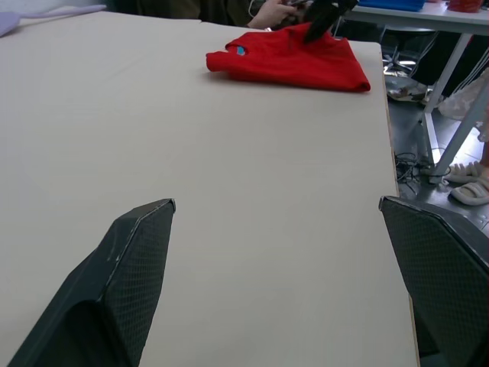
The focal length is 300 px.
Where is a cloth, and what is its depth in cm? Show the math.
Location: (277, 56)
Edge pixels: (226, 47), (357, 61)
Apparent size = sqrt((357 - 226)**2 + (61 - 47)**2) = 132 px
True size ~ 22.1 cm
Depth = focal length * true size / apparent size = 300 * 22.1 / 132 = 50.2 cm
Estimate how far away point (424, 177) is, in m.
1.32
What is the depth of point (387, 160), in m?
0.32
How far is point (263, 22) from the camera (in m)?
0.68
